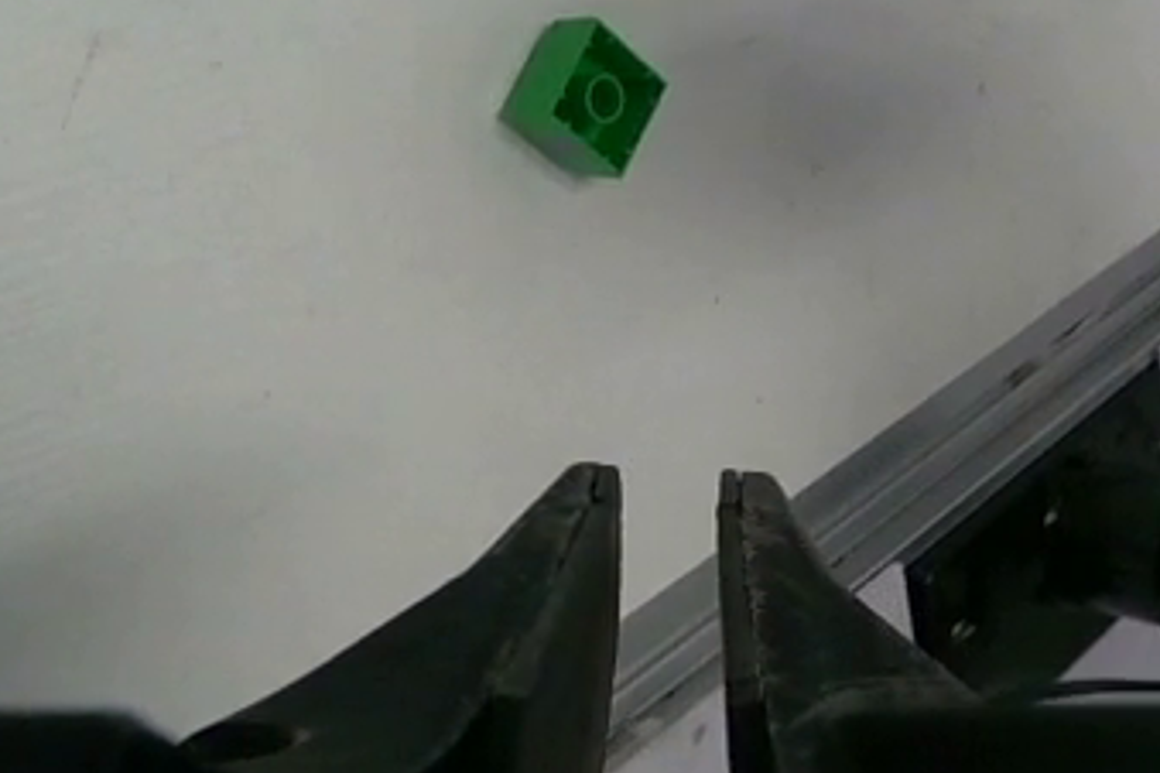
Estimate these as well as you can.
**camera to the small green brick at (586, 94) distance pls**
14 inches

**Check whether the width of the small green brick at (586, 94) is under 2 inches.**
yes

